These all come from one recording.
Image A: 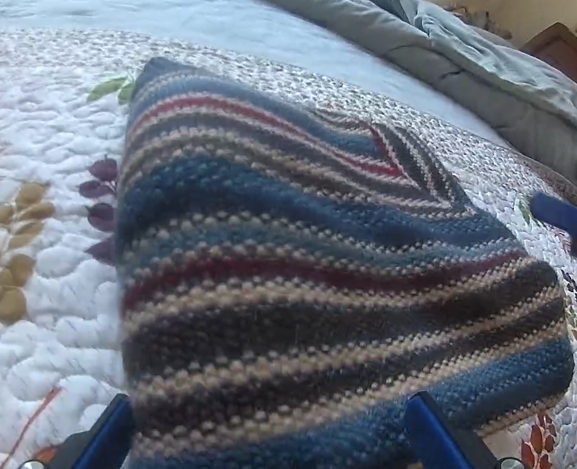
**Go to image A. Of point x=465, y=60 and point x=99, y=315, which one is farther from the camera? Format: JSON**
{"result": "point x=465, y=60"}

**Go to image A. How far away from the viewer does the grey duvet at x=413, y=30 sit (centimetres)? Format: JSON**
{"result_cm": 73}

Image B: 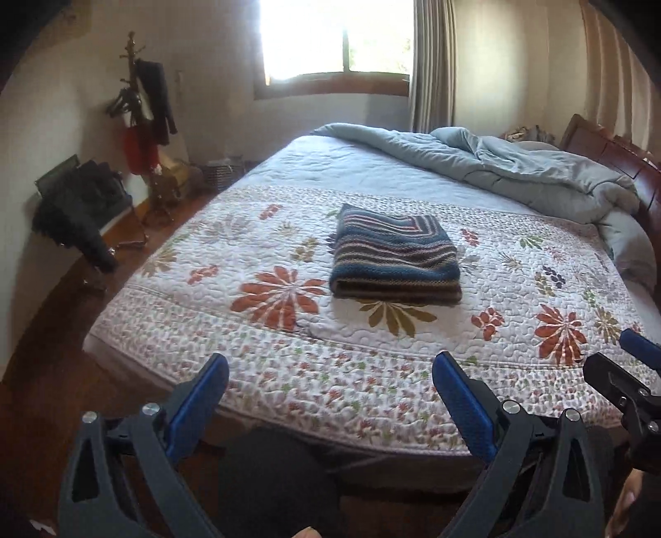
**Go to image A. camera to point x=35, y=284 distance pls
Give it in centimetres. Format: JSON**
{"result_cm": 16}

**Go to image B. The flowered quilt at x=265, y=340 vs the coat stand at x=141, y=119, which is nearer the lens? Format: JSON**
{"result": "flowered quilt"}

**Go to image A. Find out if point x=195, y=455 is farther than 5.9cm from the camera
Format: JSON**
{"result": true}

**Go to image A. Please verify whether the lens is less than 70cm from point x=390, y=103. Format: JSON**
{"result": true}

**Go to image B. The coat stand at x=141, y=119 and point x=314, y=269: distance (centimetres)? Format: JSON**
{"result_cm": 204}

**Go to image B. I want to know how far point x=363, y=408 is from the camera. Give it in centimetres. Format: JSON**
{"result_cm": 34}

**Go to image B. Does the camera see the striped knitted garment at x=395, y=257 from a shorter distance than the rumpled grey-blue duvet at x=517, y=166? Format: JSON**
{"result": true}

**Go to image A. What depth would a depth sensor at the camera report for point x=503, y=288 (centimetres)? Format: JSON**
{"result_cm": 19}

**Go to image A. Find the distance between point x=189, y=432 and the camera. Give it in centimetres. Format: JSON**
{"result_cm": 9}

